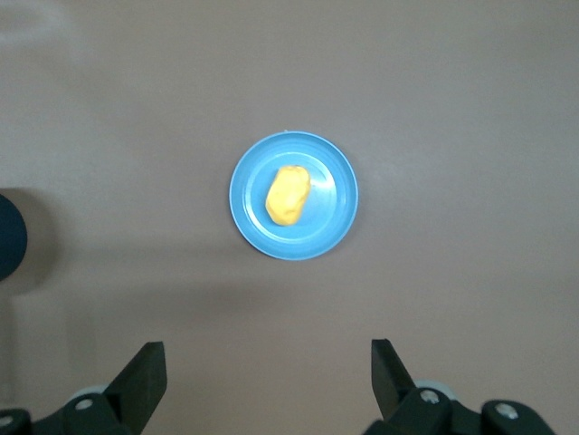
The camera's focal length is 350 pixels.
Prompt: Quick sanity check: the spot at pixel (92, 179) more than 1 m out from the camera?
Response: No.

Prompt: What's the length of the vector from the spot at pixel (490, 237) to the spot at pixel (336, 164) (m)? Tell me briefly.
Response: About 0.277 m.

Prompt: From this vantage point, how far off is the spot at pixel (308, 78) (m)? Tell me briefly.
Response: 0.551 m or so.

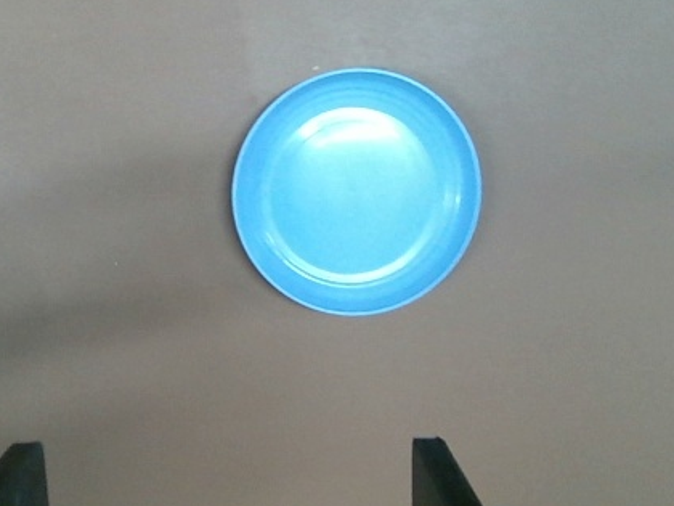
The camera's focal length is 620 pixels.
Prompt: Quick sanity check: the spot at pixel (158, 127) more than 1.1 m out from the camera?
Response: No.

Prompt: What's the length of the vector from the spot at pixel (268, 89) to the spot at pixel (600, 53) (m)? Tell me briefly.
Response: About 0.269 m.

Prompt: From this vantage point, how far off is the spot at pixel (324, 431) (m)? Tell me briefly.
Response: 0.561 m or so.

